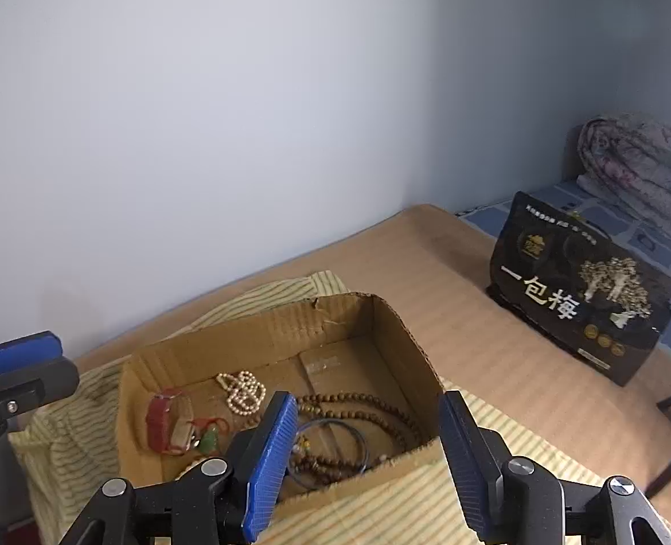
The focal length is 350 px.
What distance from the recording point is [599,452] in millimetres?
240

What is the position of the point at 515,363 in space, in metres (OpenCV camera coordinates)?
(0.199, 0.098, 0.346)

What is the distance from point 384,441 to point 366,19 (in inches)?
19.82

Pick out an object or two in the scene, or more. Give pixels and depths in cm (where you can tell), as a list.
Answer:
- open cardboard box (409, 350): 29.6 cm
- pearl strand (241, 391)
- dark bangle (337, 451)
- red watch (167, 420): 24.0 cm
- black printed bag (583, 293): 32.6 cm

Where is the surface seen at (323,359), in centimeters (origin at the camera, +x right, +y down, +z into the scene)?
(-1.3, 8.6, 34.6)

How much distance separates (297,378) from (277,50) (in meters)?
0.374

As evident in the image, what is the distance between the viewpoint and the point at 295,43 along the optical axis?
0.367m

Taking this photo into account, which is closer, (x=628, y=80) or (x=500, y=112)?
(x=500, y=112)

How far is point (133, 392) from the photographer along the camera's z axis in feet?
0.903

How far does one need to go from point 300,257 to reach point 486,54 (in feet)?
1.653

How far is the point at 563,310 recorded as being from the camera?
0.347 metres

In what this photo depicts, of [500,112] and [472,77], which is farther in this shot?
[500,112]

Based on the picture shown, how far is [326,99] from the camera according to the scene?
43.2 cm

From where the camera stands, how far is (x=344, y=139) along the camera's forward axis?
1.572 ft

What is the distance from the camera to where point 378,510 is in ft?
0.747

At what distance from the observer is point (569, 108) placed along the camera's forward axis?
759mm

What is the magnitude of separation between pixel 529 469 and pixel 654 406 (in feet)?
1.328

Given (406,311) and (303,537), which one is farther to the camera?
(406,311)
